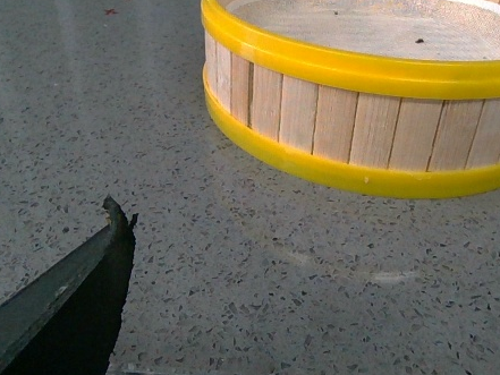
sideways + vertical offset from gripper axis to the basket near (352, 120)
Right 0.9 in / down 0.9 in.
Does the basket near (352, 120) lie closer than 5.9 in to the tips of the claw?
Yes.
